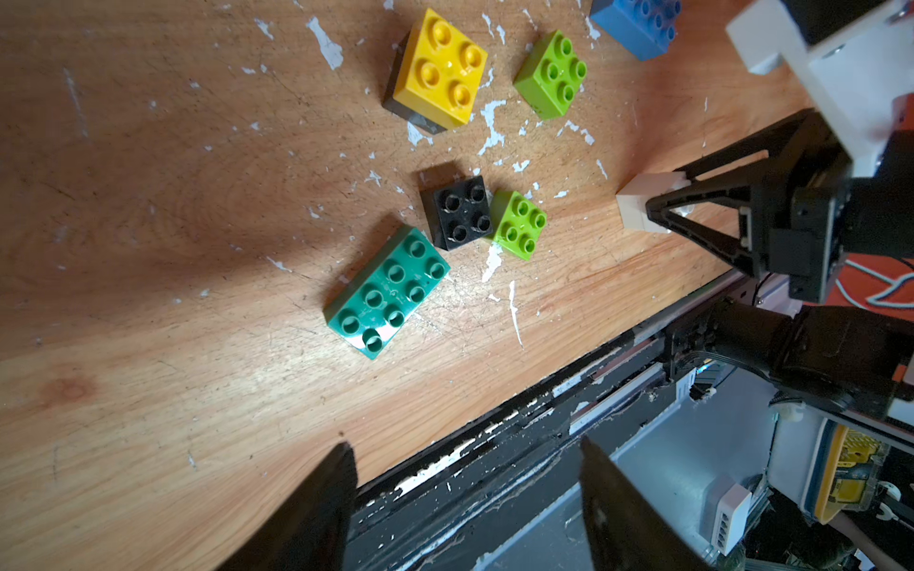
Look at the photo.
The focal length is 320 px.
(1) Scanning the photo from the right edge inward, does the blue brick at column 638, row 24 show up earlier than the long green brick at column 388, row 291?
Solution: Yes
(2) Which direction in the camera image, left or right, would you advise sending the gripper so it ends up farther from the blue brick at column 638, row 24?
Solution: Left
